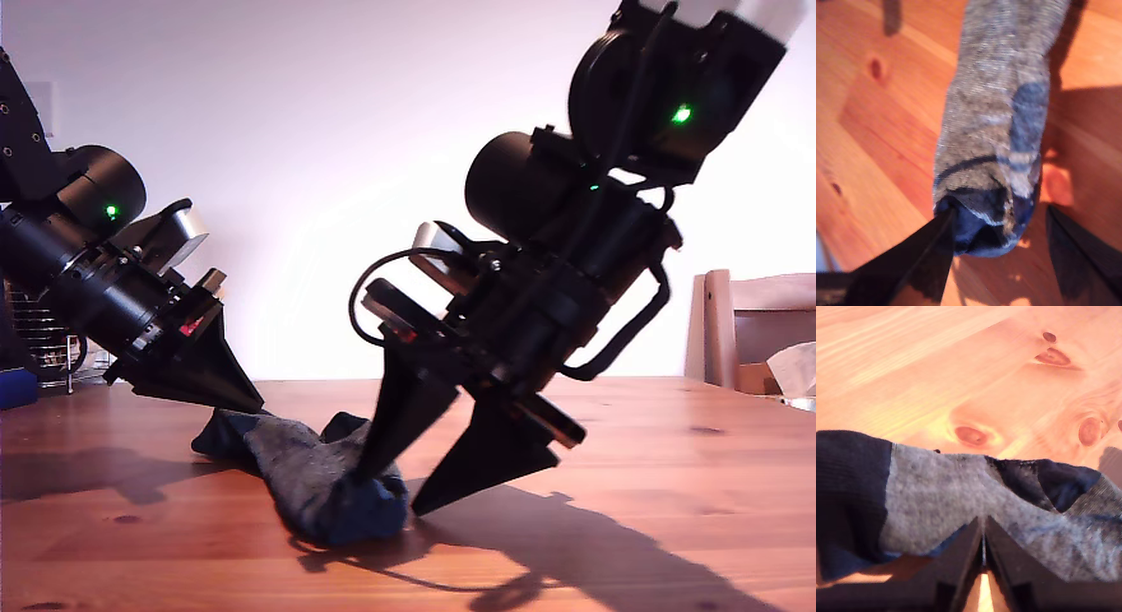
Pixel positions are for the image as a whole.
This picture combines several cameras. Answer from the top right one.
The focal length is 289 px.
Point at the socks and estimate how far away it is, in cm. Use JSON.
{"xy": [993, 147], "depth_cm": 11.6}
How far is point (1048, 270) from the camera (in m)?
0.135
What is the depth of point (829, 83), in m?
0.250
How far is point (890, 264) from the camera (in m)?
0.082
